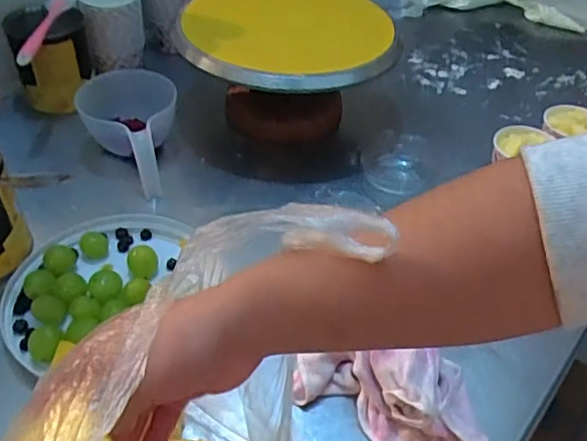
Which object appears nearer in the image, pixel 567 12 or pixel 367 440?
pixel 367 440

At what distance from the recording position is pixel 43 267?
54.9 centimetres

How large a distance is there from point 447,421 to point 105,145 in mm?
507

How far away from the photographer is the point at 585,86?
0.93 meters

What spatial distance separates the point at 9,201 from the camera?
538 millimetres

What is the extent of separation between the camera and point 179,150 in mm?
723

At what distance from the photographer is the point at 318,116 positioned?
76.6 centimetres

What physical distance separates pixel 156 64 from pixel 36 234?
13.26 inches

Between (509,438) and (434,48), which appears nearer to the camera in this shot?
(509,438)

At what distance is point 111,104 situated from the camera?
0.74m

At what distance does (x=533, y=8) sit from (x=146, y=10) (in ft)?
2.51

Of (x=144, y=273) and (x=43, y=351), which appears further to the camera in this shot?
(x=144, y=273)

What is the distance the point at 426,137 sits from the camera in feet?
2.47

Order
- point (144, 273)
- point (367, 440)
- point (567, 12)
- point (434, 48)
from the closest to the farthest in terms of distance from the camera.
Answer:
point (367, 440), point (144, 273), point (434, 48), point (567, 12)

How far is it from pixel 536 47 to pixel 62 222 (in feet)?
2.90

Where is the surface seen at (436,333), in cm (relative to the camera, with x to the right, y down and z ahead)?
(7.2, 5.6, 28.1)

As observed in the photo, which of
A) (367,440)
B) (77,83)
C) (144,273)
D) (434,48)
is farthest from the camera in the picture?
(434,48)

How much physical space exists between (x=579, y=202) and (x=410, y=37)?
0.84 m

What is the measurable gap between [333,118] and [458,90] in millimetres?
254

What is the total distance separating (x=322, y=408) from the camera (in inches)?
18.93

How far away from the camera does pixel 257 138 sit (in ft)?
2.59

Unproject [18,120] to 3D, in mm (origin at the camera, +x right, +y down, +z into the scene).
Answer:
(-373, -136, 763)

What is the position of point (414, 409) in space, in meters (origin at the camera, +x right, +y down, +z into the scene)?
(0.097, 0.151, 0.449)
